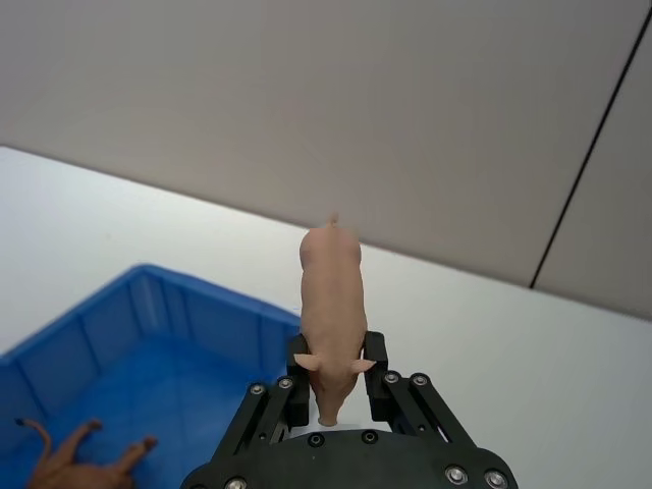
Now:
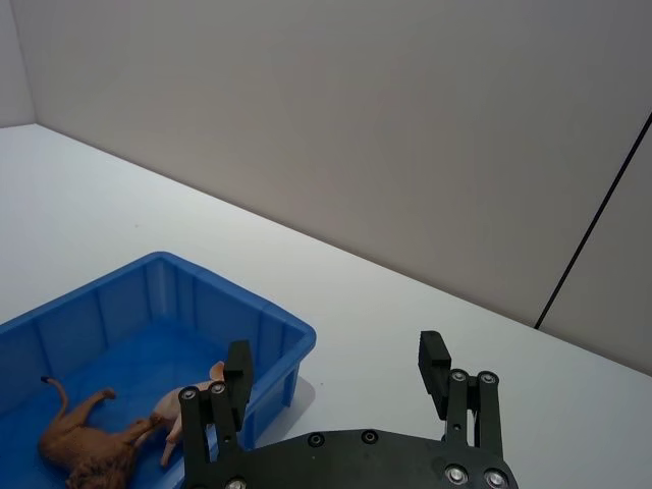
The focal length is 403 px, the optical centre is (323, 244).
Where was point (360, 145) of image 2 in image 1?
[333, 126]
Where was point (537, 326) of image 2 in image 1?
[532, 285]
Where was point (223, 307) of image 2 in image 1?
[217, 314]
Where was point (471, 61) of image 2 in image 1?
[438, 26]
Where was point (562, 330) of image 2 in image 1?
[557, 286]
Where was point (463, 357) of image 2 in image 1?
[465, 328]
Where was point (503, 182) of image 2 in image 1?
[484, 148]
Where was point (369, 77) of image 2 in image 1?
[334, 54]
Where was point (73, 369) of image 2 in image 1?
[67, 402]
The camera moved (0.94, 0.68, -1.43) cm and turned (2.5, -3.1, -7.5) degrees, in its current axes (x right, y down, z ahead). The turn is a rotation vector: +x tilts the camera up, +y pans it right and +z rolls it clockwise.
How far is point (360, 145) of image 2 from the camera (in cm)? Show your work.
Same point in image 1: (333, 126)
Lens distortion: small
Without the rotation = (333, 126) rotated by (-2.5, 3.1, 7.5) degrees = (369, 148)
Shift in x = 369 - 360 = 9 px, too small to triangulate
Depth ~ 48.6 cm
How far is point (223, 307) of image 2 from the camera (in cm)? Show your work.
Same point in image 1: (217, 314)
Lens distortion: small
Without the rotation = (217, 314) rotated by (-2.5, 3.1, 7.5) degrees = (230, 318)
Shift in y = 318 - 307 = 11 px
Pixels from centre = 318 - 244 = 74 px
Depth = (focal length * move down - pixels from centre * move ahead) / shift = (403 * 0.68 - 74 * (-1.43)) / 11 = (274.04 - (-105.82)) / 11 = 379.86 / 11 = 34.5 cm
